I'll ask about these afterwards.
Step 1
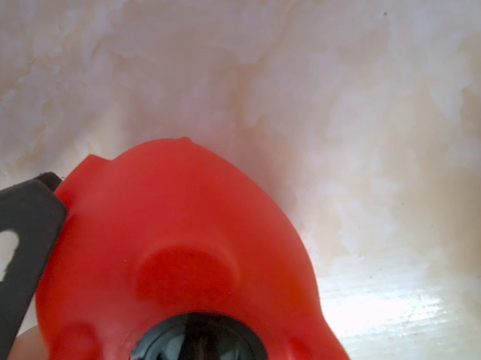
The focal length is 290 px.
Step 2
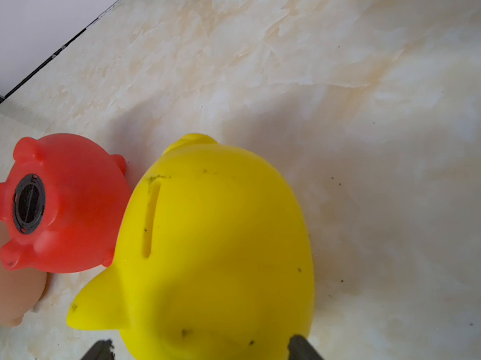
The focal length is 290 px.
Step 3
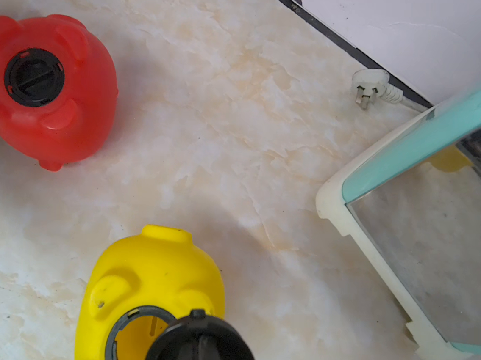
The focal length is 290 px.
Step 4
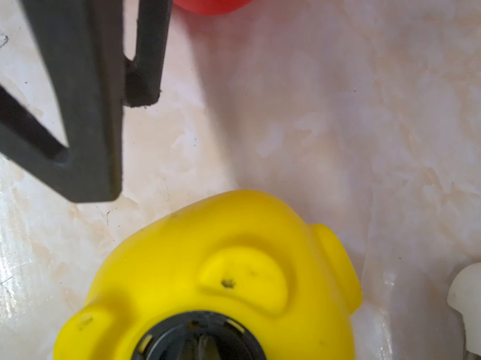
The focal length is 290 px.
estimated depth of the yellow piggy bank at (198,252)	89 mm
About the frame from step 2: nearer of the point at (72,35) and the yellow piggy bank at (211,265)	The yellow piggy bank at (211,265)
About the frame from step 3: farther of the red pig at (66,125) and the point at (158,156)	The point at (158,156)
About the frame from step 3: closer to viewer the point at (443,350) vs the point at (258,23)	The point at (443,350)
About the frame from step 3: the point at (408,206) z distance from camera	236 mm
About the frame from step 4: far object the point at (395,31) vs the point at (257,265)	The point at (395,31)
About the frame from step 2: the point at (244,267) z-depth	106 mm
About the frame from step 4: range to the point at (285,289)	88 mm
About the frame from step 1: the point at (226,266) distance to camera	77 mm
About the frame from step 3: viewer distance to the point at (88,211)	262 mm
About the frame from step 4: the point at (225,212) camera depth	102 mm
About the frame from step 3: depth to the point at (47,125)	189 mm
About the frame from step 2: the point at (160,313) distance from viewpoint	95 mm
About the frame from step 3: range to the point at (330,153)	356 mm
